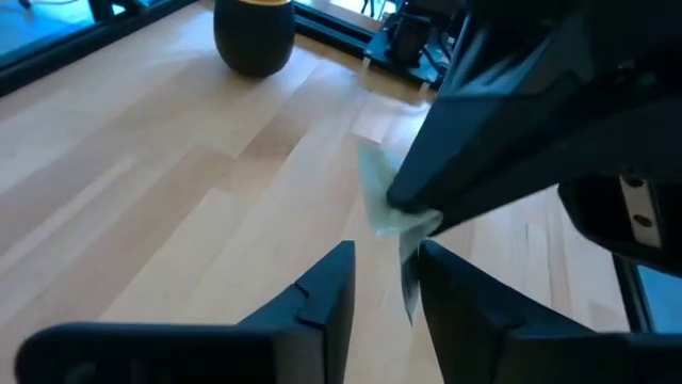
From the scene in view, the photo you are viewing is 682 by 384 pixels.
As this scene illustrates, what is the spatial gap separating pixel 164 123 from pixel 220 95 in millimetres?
84

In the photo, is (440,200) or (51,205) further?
(51,205)

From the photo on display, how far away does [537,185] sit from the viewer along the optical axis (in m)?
0.088

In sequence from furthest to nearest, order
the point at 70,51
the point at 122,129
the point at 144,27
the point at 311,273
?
the point at 144,27
the point at 70,51
the point at 122,129
the point at 311,273

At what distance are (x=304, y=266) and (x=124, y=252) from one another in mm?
153

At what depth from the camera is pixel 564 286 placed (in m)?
0.386

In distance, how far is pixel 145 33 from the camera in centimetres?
48.9

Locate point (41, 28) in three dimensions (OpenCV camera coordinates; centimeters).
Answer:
(-152.9, -84.4, 172.7)

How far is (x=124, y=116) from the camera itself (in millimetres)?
382

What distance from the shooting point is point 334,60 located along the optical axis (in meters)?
0.569

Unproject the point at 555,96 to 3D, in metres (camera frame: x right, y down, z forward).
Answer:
(0.050, -0.024, 0.081)

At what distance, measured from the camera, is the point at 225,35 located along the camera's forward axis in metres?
0.429

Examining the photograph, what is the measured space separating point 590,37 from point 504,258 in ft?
1.154

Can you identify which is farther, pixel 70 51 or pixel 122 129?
pixel 70 51

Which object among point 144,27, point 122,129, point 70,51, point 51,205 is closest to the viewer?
point 51,205

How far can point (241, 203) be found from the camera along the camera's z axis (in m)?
0.349

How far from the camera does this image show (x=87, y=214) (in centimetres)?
30.2

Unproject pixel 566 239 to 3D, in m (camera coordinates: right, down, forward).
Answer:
(0.282, 0.056, 0.435)

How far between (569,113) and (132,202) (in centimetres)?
34.7

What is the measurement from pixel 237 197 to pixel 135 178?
9.8 cm

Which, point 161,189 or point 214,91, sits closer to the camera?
point 161,189

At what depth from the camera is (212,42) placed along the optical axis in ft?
1.693

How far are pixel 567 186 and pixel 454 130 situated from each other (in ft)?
0.306
